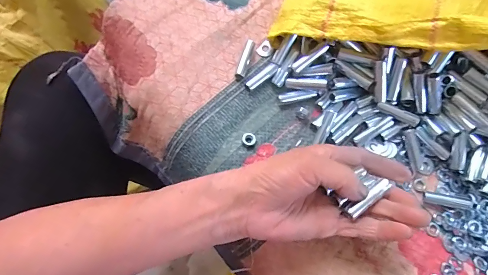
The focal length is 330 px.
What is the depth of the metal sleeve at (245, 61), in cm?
34.6
